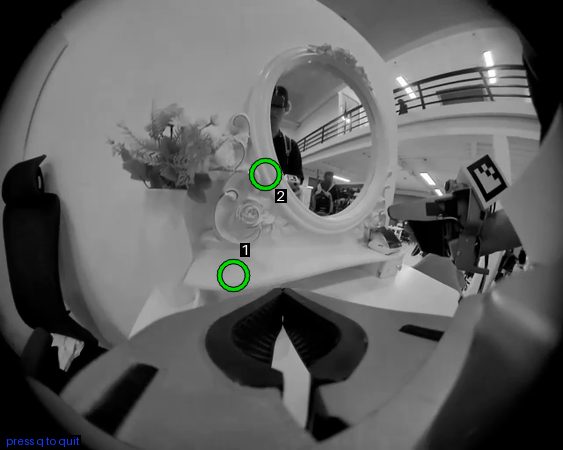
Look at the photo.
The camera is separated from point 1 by 23 centimetres.
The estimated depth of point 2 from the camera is 30 centimetres.
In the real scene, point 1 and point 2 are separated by 23 centimetres, point to point.
